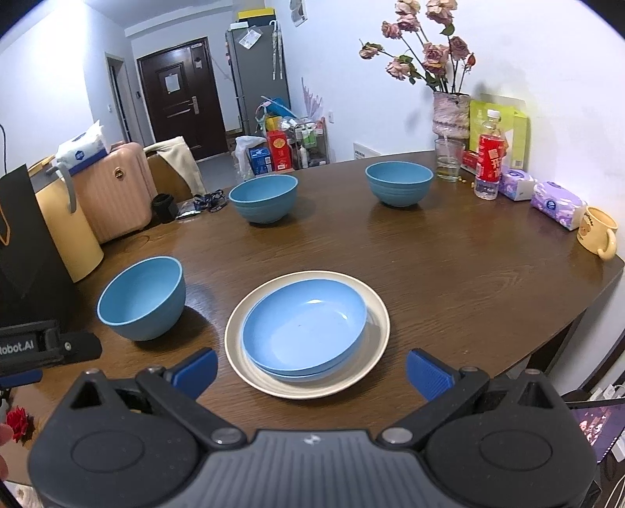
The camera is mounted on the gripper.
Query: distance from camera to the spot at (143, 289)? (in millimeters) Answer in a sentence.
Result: From the lens, the spot at (143, 289) is about 435 mm away.
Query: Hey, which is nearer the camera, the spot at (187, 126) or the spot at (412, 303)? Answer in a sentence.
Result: In this photo, of the spot at (187, 126) and the spot at (412, 303), the one closer to the camera is the spot at (412, 303).
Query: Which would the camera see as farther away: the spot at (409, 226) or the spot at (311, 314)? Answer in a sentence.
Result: Ranking the spot at (409, 226) and the spot at (311, 314) by depth, the farther comes out as the spot at (409, 226).
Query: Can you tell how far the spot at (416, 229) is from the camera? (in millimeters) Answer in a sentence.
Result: Looking through the camera, the spot at (416, 229) is about 536 mm away.
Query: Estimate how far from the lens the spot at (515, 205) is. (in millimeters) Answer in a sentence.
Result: The spot at (515, 205) has a depth from the camera of 590 mm.
